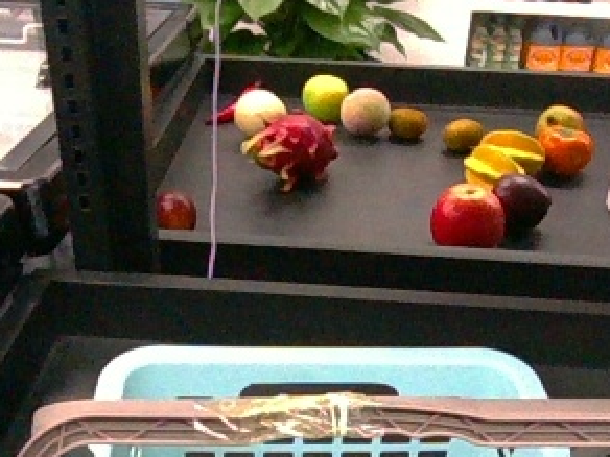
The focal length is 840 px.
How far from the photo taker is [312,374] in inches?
22.07

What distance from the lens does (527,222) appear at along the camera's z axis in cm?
115.6

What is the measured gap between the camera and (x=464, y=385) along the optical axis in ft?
1.853

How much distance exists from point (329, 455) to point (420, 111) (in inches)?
39.16

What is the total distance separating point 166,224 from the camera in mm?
1084

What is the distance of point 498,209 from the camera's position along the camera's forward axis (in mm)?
1096

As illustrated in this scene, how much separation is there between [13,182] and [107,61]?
0.167m

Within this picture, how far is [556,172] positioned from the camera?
52.64 inches

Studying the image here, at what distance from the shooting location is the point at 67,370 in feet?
2.780

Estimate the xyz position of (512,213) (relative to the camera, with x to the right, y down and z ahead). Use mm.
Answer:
(284, -18, 1147)

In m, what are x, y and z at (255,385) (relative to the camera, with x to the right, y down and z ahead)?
(-0.033, 0.108, 0.564)

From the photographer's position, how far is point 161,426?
12.64 inches

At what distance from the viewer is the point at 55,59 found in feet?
2.649

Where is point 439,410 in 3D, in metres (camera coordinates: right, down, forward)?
(0.054, 0.072, 0.326)
